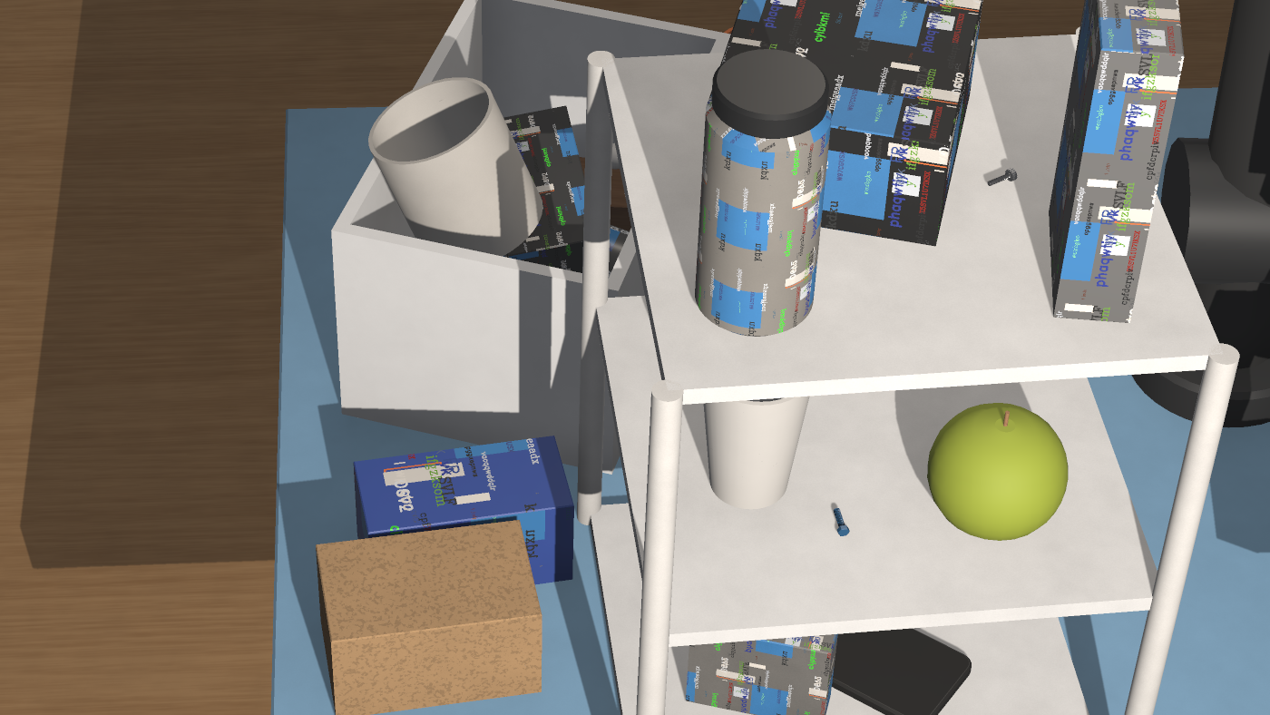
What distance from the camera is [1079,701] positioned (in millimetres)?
1771

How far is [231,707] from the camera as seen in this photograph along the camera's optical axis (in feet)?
9.188

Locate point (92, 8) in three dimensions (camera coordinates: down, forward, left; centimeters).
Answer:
(-46.5, 368.0, 72.2)

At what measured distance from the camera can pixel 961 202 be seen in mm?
1543

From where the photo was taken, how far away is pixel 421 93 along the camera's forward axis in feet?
6.258

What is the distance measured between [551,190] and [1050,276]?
0.545m

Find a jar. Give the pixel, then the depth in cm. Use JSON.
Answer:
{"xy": [762, 191], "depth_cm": 138.1}

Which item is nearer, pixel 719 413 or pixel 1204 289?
pixel 719 413

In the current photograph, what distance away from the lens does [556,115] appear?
1.994 metres

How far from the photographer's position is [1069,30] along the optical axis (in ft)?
12.174

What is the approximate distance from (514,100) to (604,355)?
44.0cm

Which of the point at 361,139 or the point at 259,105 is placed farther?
the point at 259,105

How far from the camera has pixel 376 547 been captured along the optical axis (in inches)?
69.48

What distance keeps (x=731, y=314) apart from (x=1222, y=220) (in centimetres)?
56.2

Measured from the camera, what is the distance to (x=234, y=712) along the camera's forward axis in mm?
2795

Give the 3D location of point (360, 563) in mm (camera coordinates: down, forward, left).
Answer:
(131, 1754, 174)

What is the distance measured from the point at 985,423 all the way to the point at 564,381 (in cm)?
39.0

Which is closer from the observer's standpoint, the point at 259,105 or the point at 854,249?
the point at 854,249
